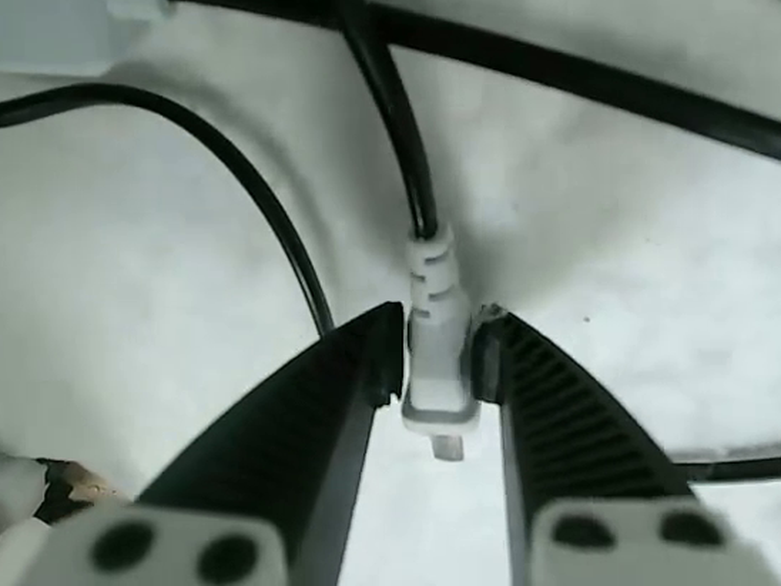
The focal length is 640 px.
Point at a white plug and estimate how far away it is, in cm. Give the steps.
Pixel: (441, 408)
Edges: (409, 343), (469, 343)
Span in the image = 469 - 409 = 60 px
Actual span ≈ 1.1 cm
Distance = focal length · actual span / span in the image = 640 · 1.1 / 60 = 11.7 cm
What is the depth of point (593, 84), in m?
0.091
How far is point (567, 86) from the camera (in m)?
0.092
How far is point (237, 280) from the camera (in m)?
0.139
